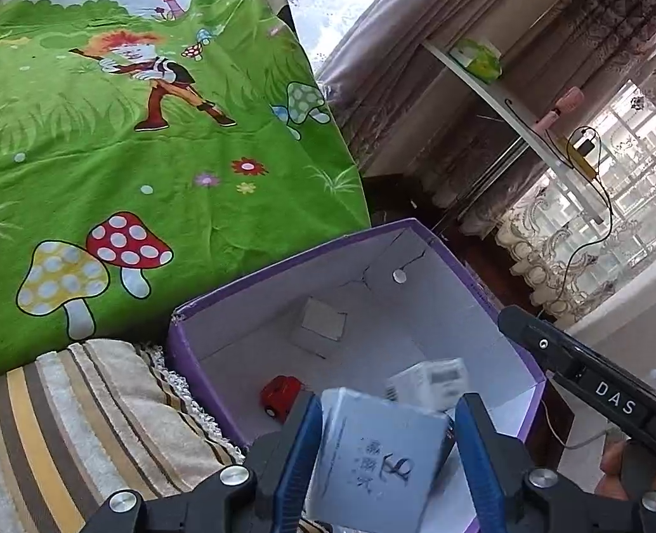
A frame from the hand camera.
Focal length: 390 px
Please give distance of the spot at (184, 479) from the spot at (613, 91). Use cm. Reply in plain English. Measured in 3D, the distance from the spot at (184, 479) to the spot at (613, 91) is 168.4 cm.
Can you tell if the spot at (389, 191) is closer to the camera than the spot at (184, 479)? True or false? false
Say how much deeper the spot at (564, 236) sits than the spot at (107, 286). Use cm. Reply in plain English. The camera's distance to the spot at (564, 236) is greater than its distance to the spot at (107, 286) by 123.9 cm.
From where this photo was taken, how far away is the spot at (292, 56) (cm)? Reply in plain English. The estimated depth of the spot at (292, 56) from the camera is 42.9 cm.
